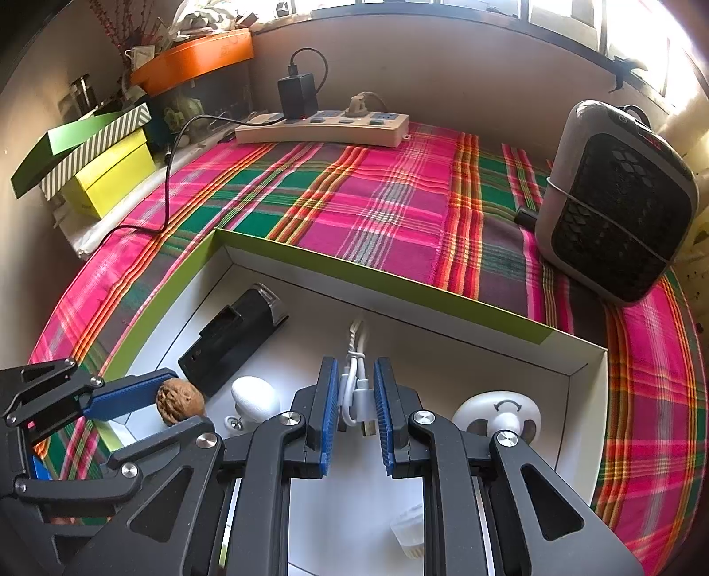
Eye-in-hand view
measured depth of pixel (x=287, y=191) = 242 mm.
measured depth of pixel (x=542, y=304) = 151 mm.
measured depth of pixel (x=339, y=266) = 137 mm.
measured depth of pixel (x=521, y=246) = 183 mm.
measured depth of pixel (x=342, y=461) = 109 mm.
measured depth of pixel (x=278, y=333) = 150 mm.
